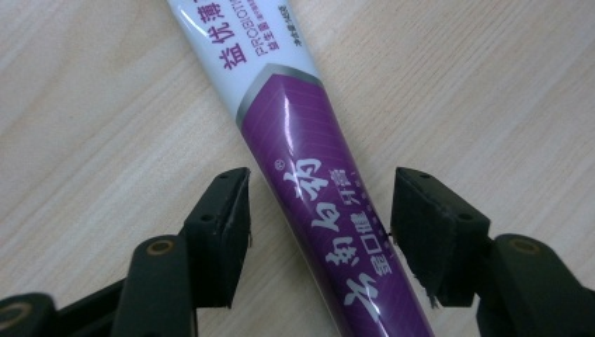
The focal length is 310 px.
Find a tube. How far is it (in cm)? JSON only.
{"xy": [244, 35], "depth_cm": 10.4}
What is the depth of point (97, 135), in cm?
11.9
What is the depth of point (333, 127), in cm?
10.4
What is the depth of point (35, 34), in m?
0.118
